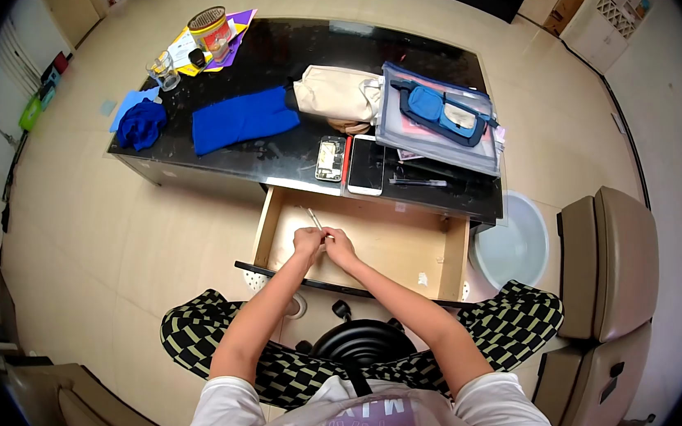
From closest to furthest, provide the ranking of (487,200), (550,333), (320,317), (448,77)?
(550,333) < (487,200) < (448,77) < (320,317)

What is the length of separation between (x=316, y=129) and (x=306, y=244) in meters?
0.284

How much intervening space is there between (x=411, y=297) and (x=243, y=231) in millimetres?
642

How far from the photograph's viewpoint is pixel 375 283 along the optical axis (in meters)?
0.463

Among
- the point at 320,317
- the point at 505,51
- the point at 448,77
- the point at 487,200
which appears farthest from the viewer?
the point at 505,51

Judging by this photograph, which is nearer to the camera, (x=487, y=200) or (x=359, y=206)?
(x=487, y=200)

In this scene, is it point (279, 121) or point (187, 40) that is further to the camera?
point (187, 40)

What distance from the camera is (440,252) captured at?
0.739 m

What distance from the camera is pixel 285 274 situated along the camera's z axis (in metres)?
0.441

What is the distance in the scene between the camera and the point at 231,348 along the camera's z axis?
32.2cm

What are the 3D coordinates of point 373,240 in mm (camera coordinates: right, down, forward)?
(95, 83, 744)

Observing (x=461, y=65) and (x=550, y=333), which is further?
(x=461, y=65)

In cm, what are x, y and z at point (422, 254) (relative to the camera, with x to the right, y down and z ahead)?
(24.6, 12.8, 73.4)

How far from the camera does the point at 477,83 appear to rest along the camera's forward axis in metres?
0.669

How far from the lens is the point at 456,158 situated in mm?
548

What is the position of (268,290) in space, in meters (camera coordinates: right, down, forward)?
(-0.124, 0.133, 0.409)

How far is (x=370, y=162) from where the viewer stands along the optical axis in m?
0.620

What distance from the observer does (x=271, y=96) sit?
2.007ft

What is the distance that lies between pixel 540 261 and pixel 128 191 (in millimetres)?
1886

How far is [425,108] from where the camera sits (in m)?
0.556

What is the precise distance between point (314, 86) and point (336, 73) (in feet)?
0.268

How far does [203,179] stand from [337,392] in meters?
0.840

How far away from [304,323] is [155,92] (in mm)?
965
